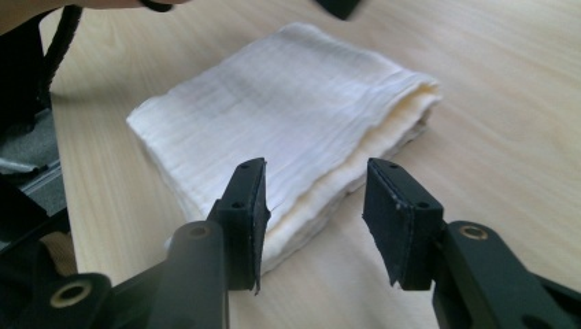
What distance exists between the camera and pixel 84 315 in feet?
0.161

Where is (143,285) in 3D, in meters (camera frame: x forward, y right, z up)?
(0.062, -0.031, -0.026)

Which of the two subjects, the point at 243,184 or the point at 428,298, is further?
the point at 428,298

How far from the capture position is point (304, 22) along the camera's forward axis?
0.257 m

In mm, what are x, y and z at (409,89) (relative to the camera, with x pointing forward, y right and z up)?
(162, 65, 41)

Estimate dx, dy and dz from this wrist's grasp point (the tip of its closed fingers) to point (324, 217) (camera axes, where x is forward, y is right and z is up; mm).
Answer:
(40, 9, -21)

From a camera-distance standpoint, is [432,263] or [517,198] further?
[517,198]

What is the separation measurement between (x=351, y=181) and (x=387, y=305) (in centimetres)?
6.0

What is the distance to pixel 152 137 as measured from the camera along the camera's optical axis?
0.645ft

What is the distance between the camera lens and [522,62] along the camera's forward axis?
184 millimetres

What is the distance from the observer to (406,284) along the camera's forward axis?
72 mm

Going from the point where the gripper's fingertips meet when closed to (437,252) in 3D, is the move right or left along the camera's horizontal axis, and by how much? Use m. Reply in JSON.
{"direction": "right", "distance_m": 0.025}

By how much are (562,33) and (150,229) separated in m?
0.284

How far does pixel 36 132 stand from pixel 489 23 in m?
1.758

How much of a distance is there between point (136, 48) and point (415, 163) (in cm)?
28.4

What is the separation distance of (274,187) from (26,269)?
0.252 m

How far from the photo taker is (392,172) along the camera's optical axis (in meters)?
0.089

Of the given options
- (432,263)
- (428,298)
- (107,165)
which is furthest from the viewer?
(107,165)

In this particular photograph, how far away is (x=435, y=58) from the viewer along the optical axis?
0.202 meters

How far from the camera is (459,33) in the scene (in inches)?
8.28

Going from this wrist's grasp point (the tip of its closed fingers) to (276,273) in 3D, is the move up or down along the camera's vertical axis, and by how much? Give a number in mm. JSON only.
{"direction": "down", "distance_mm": 46}

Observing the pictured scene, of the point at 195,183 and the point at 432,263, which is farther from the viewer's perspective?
the point at 195,183

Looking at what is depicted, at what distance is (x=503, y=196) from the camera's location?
140mm

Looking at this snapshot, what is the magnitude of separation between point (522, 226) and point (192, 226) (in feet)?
0.463

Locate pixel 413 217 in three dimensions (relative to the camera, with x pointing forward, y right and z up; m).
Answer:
(0.068, 0.028, -0.012)

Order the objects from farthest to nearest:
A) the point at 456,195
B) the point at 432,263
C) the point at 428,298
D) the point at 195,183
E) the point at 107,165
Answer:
the point at 107,165 > the point at 195,183 > the point at 456,195 > the point at 428,298 > the point at 432,263

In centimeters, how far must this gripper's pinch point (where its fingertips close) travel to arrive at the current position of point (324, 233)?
4.7
